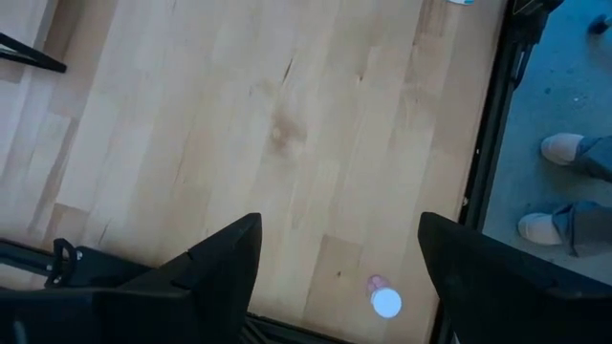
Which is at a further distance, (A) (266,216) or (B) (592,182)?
(B) (592,182)

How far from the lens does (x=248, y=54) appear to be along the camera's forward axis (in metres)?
0.383

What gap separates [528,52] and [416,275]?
282 mm

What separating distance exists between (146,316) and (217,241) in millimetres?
35

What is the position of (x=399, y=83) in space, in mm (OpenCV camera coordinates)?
(109, -110, 371)

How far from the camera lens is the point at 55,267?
0.351 metres

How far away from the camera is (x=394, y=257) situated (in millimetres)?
358

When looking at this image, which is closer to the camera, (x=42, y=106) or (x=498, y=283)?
(x=498, y=283)

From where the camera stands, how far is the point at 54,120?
39.1 centimetres

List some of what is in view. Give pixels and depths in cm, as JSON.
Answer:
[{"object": "tiny white-capped bottle", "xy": [384, 301], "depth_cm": 29.3}]

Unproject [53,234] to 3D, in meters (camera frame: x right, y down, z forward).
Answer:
(-0.319, 0.074, 0.381)

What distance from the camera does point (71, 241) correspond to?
380 millimetres

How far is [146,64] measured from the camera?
390mm

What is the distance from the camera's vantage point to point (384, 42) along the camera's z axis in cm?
37.6

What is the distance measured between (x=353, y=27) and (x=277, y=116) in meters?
0.144

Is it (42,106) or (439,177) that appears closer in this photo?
(439,177)

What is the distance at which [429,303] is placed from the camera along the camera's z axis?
0.353 metres

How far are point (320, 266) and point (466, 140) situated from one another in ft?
0.741
